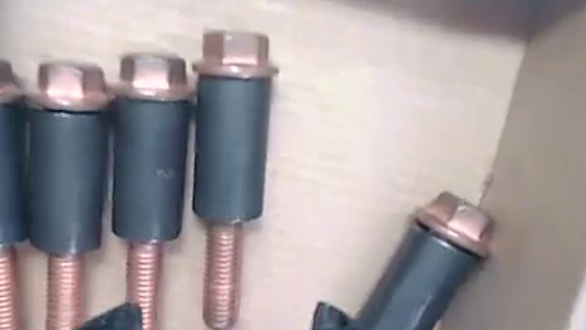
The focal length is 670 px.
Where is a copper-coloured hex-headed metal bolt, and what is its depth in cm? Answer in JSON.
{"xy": [235, 70], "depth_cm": 15.3}
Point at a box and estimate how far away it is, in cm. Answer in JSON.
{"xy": [457, 18], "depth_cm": 17.1}
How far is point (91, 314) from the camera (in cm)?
18.6
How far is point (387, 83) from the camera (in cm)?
17.4
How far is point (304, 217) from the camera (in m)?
0.18
